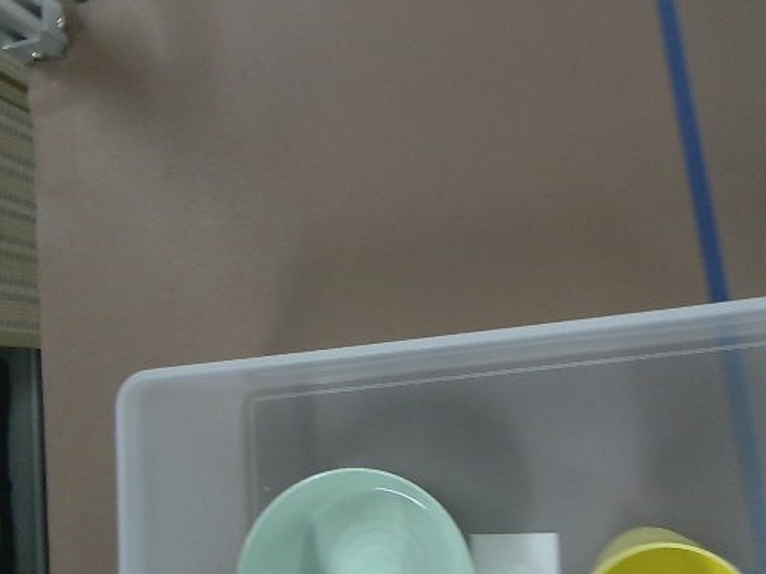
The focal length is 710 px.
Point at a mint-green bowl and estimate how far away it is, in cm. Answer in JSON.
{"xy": [355, 548], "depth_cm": 38.8}
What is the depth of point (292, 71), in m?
0.44
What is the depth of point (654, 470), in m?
0.37
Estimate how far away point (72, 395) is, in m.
0.44
